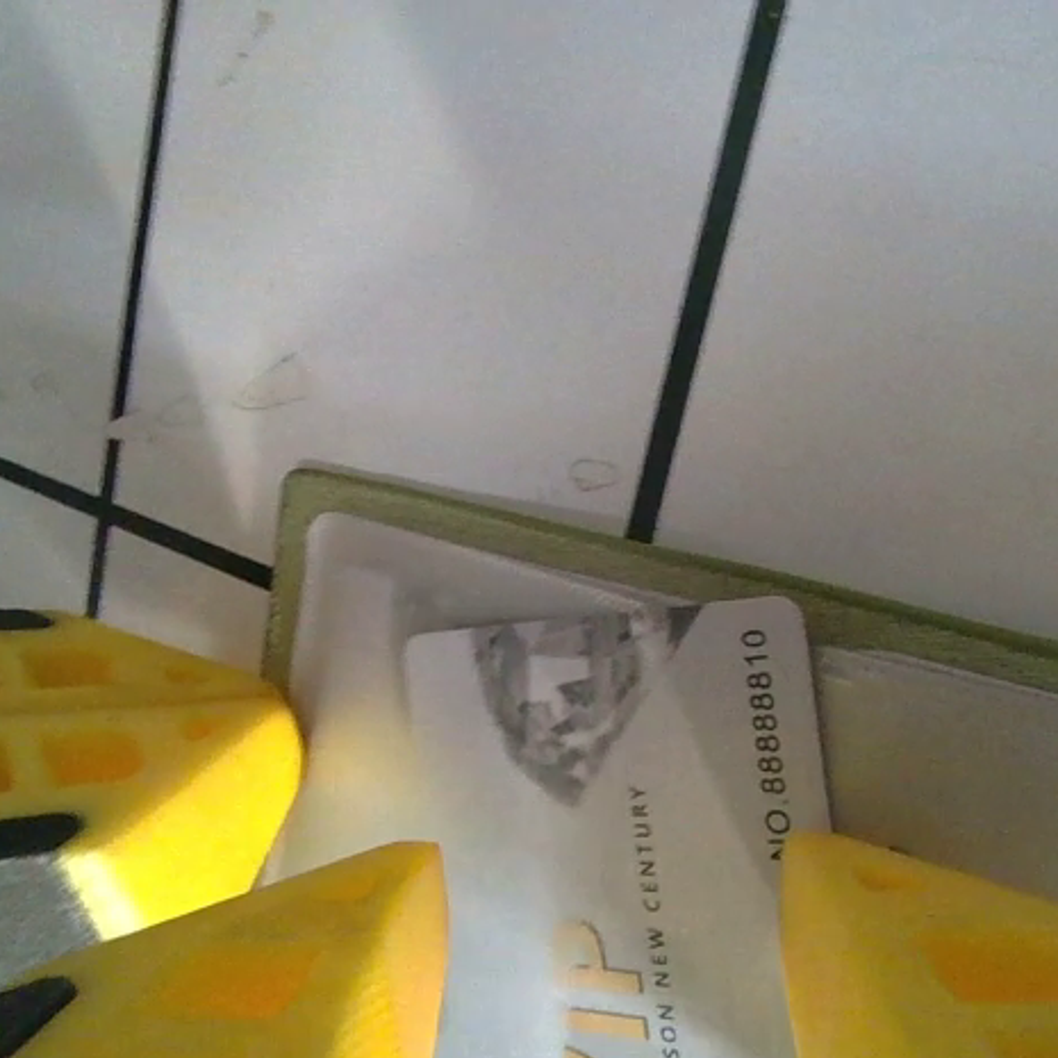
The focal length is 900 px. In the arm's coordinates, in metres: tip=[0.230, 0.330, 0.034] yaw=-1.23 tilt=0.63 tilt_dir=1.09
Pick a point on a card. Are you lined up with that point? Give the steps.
Card: pixel (622, 763)
Going straight down, the gripper lands at: (655, 849)
Gap right in the image ≈ -0.004 m
Gap up in the image ≈ 0.010 m
Image right, in the arm's axes = (cos(yaw), sin(yaw)) = (cos(-1.23), sin(-1.23)) = (0.334, -0.942)
Image up, in the arm's axes = (-sin(yaw), cos(yaw)) = (0.942, 0.334)
Move = gap right × image right + gap up × image up = -0.004 × (0.334, -0.942) + 0.010 × (0.942, 0.334) = (0.008, 0.007) m
Goal = tip + move = (0.230, 0.330) + (0.008, 0.007) = (0.238, 0.337) m
Length of the move = √(0.008² + 0.007²) = 0.011 m
Lined up (within 0.02 m)? 0.011 < 0.02, so yes
